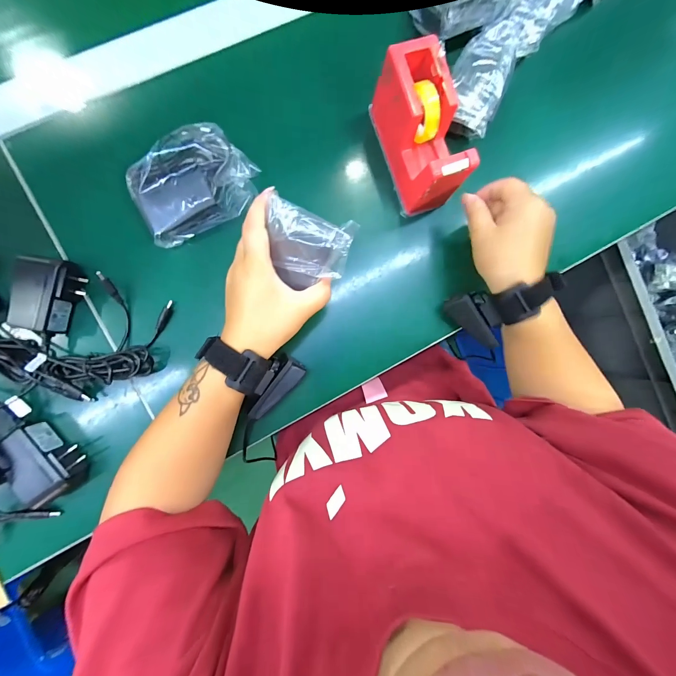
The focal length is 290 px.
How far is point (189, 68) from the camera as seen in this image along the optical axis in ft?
1.069

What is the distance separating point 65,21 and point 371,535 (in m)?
0.837

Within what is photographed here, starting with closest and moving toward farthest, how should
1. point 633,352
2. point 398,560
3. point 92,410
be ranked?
point 398,560
point 92,410
point 633,352

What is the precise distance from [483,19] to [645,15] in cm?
32.1

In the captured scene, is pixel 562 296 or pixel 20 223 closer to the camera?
pixel 20 223

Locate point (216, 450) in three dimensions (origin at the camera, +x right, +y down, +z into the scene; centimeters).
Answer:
(-11.3, 10.5, 27.3)

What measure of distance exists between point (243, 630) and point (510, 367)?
1.060 feet

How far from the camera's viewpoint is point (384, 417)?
26.8cm

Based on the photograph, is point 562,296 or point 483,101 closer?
point 483,101

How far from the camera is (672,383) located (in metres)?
0.471

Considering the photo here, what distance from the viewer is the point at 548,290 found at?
27.0cm

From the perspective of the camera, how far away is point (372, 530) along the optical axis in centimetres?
19.5

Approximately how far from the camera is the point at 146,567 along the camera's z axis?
0.200 m

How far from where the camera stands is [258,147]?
16.10 inches

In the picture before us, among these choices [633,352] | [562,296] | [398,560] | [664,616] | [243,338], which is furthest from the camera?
[562,296]

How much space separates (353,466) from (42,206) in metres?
0.401

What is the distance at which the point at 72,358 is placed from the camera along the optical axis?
0.288 m

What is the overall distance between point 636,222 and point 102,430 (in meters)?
0.676

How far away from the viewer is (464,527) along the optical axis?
174mm

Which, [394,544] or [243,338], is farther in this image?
[243,338]

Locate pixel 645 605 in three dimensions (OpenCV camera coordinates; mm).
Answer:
(130, 113, 124)

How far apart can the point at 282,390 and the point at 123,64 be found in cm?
42.1

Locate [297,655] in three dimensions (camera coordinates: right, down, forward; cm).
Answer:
(-2.0, 15.7, 14.5)
